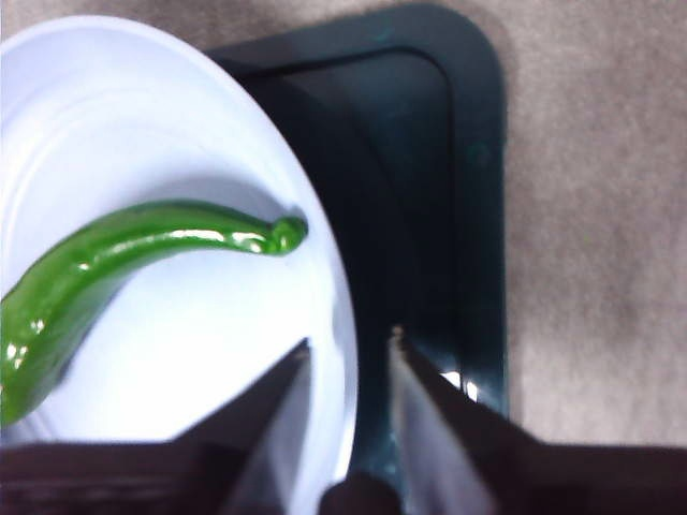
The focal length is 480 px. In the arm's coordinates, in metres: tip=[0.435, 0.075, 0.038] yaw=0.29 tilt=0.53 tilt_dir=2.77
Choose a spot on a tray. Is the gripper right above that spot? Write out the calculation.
Tray: at (439, 203)
Where the gripper would land: (351, 349)
Error right in the picture ~ 0.020 m
Error up in the picture ~ 0.041 m
Picture right, in the arm's axes = (cos(yaw), sin(yaw)) = (cos(0.29), sin(0.29)) = (0.958, 0.286)
Picture up, in the arm's axes = (-sin(yaw), cos(yaw)) = (-0.286, 0.958)
Move = error right * picture right + error up * picture up = 0.020 * (0.958, 0.286) + 0.041 * (-0.286, 0.958) = (0.007, 0.045) m
Target = tip + move = (0.435, 0.075) + (0.007, 0.045) = (0.442, 0.120) m
Distance to move = sqrt(0.007**2 + 0.045**2) = 0.046 m
Lined up (within 0.02 m)? 0.046 >= 0.02, so no
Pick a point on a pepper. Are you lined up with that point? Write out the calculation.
Pepper: at (129, 263)
Where the gripper would land: (351, 349)
Error right in the picture ~ -0.075 m
Error up in the picture ~ 0.021 m
Picture right, in the arm's axes = (cos(yaw), sin(yaw)) = (cos(0.29), sin(0.29)) = (0.958, 0.286)
Picture up, in the arm's axes = (-sin(yaw), cos(yaw)) = (-0.286, 0.958)
Move = error right * picture right + error up * picture up = -0.075 * (0.958, 0.286) + 0.021 * (-0.286, 0.958) = (-0.078, -0.001) m
Target = tip + move = (0.435, 0.075) + (-0.078, -0.001) = (0.357, 0.074) m
Distance to move = sqrt((-0.078)**2 + (-0.001)**2) = 0.078 m
Lined up (within 0.02 m)? 0.078 >= 0.02, so no
